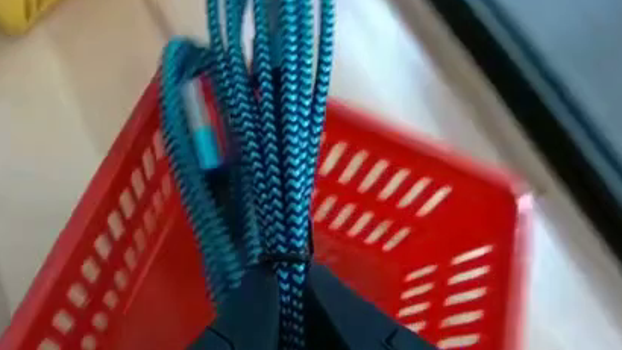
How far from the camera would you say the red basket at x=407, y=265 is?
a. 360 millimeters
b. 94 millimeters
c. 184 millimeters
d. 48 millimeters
c
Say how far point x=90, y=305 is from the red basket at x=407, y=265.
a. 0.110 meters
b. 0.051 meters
a
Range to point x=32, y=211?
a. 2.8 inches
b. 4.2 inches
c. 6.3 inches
c
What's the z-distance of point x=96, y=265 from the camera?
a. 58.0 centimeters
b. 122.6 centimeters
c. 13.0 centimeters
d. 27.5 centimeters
c
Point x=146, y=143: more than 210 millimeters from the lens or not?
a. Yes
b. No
b
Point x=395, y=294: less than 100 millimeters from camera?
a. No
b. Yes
a
